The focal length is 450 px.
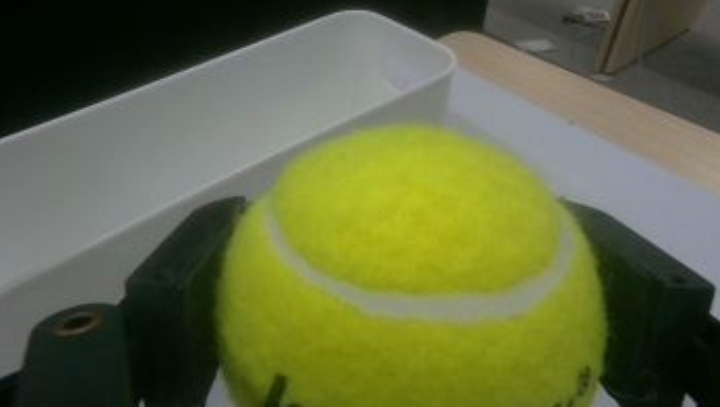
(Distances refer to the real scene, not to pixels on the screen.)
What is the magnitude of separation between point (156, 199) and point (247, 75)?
0.090 meters

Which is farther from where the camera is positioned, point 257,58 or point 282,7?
point 282,7

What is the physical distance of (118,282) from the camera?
0.173 metres

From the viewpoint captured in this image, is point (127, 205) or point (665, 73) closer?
point (127, 205)

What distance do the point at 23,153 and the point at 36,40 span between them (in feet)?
2.732

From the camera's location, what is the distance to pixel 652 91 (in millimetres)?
1539

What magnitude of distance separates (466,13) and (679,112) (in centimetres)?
78.1

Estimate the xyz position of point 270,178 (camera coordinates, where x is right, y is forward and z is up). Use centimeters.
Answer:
(-3.8, 19.1, 1.1)

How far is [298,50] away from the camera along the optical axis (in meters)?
0.271

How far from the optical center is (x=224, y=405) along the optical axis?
20.9cm

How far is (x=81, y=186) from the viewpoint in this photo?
231mm

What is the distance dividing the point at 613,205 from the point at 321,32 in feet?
0.695

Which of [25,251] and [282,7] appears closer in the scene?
[25,251]

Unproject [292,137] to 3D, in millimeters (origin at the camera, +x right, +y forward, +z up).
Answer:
(-45, 302, 45)

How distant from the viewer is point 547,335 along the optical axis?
5.1cm

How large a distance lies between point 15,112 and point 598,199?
1061 millimetres

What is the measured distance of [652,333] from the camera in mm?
68

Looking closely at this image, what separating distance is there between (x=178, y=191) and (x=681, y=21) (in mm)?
2094

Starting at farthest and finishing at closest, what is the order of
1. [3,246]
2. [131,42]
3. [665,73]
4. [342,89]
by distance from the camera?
1. [665,73]
2. [131,42]
3. [342,89]
4. [3,246]

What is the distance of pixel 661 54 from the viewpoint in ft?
5.569

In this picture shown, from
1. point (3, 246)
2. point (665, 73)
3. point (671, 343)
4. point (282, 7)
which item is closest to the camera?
point (671, 343)

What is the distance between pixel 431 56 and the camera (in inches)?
9.79

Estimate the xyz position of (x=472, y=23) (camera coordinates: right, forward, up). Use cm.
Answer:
(33.7, 133.7, 53.9)
